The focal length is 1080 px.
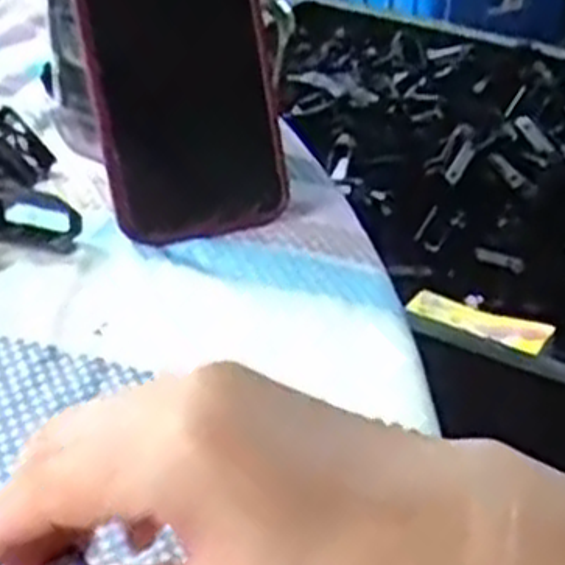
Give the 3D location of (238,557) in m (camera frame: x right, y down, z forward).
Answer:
(-0.010, 0.065, 0.253)

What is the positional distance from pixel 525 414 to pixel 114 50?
0.361 metres

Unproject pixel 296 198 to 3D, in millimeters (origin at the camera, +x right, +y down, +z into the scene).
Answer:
(7, -39, 499)

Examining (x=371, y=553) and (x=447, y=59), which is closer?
(x=371, y=553)

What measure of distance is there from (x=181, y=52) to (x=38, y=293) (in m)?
0.119

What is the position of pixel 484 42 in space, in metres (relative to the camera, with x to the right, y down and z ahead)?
(0.189, -0.224, 1.011)

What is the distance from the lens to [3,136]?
1.701 ft

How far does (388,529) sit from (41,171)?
0.312 m

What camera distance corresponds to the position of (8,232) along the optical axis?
481 millimetres

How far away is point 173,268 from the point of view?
456 millimetres

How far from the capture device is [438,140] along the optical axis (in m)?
0.920

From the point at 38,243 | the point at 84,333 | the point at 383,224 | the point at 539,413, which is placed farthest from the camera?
the point at 383,224

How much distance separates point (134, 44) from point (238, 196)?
78 millimetres

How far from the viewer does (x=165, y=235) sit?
46.5 cm

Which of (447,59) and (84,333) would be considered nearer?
(84,333)

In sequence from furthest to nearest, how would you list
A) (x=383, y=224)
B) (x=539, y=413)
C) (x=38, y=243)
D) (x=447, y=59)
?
(x=447, y=59), (x=383, y=224), (x=539, y=413), (x=38, y=243)

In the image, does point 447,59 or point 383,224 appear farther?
point 447,59

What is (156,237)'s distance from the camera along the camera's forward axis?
0.465 metres

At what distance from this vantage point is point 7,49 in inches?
23.81

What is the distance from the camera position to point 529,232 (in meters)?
0.870

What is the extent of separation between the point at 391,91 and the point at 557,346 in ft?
0.928

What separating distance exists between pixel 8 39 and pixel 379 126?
0.369 metres

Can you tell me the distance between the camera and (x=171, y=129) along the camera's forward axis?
46.8 centimetres
